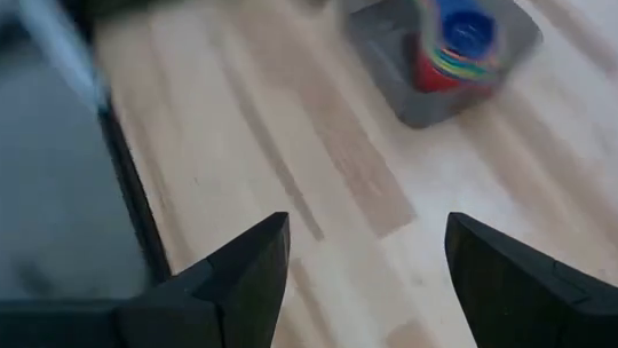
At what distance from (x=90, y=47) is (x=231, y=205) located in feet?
0.982

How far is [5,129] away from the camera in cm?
46.5

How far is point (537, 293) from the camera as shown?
2.47 inches

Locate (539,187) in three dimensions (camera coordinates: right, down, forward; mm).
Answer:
(222, 13, 341)

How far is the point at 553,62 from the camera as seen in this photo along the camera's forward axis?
38.4 centimetres

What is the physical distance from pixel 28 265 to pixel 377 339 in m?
0.354

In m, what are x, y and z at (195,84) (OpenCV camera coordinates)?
(-0.133, -0.106, 0.445)

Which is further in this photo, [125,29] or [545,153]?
[125,29]

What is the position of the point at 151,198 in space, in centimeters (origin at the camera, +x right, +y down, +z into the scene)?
(-16.4, 2.6, 40.2)

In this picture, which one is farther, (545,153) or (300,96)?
(300,96)

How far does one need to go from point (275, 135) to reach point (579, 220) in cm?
30.9

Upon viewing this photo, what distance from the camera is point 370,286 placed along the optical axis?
33.6 cm

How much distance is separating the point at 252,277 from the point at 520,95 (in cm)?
40.0

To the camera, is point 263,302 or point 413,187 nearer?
point 263,302

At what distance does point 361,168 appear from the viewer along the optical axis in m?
0.377

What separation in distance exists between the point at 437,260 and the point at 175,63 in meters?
0.375

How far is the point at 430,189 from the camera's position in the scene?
1.175 feet

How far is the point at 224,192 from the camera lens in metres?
0.390

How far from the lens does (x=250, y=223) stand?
37.5cm

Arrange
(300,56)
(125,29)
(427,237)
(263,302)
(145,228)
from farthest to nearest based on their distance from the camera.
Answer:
(125,29) > (300,56) > (145,228) > (427,237) > (263,302)

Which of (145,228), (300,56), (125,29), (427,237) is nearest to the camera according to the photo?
(427,237)

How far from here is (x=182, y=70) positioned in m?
0.456
